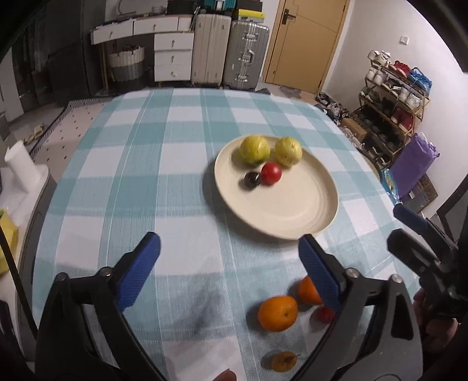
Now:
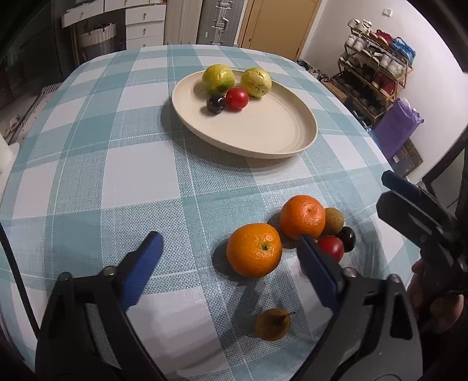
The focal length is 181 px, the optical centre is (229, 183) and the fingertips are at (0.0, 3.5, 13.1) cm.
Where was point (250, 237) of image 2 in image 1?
[275, 307]
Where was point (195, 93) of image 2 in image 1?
[233, 162]
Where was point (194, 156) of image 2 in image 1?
[234, 233]
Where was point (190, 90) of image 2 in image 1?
[228, 159]
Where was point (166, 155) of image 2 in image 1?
[210, 231]
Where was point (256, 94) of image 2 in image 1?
[287, 164]
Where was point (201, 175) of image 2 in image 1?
[240, 251]
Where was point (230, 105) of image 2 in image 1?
[265, 181]
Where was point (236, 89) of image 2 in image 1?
[271, 165]
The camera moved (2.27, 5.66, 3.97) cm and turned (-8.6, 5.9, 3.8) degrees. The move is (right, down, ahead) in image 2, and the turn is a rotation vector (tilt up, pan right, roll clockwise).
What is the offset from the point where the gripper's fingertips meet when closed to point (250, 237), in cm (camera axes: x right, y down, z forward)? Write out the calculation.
Same point in image 1: (275, 307)
Lens distortion: too large to triangulate
Depth ≈ 11.5 cm
Right of the camera ≈ 1.4 cm
Down from the camera ≈ 3.6 cm
Offset = (right, down, depth) - fingertips = (1.4, 3.6, 11.5) - (0.0, 3.5, 13.1) = (1.4, 0.1, -1.6) cm
If I closed now, would that point be between the fingertips? yes
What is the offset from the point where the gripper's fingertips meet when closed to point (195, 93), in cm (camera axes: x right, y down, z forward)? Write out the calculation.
Same point in image 1: (233, 162)
Lens distortion: too large to triangulate
Depth ≈ 23.7 cm
Right of the camera ≈ -5.0 cm
Down from the camera ≈ -13.0 cm
Offset = (right, down, depth) - fingertips = (-5.0, -13.0, 23.7) - (0.0, 3.5, 13.1) = (-5.0, -16.5, 10.6) cm
If I closed now, would that point be between the fingertips? no
